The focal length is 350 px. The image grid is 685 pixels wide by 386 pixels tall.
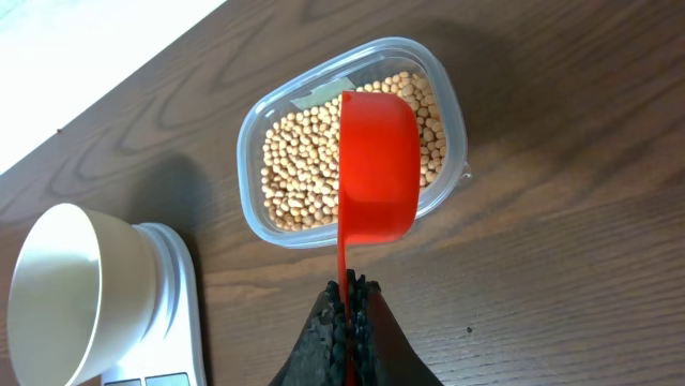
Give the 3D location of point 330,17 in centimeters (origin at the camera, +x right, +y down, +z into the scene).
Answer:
(-0.9, -17.0, 33.9)

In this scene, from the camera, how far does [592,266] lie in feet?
0.684

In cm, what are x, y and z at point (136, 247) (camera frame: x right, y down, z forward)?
(-19.0, 5.2, 32.4)

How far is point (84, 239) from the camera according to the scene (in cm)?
36.6

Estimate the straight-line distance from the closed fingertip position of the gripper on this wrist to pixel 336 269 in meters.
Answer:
0.198

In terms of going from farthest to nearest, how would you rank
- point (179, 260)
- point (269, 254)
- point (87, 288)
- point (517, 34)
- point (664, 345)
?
point (87, 288)
point (179, 260)
point (269, 254)
point (517, 34)
point (664, 345)

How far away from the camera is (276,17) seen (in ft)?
1.229

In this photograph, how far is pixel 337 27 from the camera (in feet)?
1.091

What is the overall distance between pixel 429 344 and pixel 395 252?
0.226ft

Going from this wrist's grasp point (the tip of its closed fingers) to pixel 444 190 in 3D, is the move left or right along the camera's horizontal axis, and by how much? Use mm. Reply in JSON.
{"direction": "right", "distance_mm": 58}

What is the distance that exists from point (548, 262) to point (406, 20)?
22.0 cm

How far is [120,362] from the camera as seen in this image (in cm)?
37.3

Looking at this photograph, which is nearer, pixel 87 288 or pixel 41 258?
pixel 41 258

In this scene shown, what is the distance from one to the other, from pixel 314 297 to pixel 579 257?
0.196 metres

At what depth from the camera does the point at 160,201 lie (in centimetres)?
42.1

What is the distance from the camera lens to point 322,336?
73 mm

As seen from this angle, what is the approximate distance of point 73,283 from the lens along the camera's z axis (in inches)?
14.92

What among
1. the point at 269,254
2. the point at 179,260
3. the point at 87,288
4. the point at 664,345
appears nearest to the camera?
the point at 664,345

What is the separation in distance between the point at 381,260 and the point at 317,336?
205 millimetres

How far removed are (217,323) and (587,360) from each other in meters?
0.304

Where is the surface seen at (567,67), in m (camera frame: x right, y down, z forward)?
(0.155, -0.084, 0.233)

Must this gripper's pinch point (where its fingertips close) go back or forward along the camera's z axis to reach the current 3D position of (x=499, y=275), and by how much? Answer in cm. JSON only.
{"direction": "forward", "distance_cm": 13.7}

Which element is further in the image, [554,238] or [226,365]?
[226,365]

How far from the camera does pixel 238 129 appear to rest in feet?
1.231

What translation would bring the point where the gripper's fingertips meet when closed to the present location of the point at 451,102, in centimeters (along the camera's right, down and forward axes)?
(6.4, -8.6, 10.4)

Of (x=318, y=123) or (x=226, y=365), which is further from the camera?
(x=226, y=365)

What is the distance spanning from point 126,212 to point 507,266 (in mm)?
450
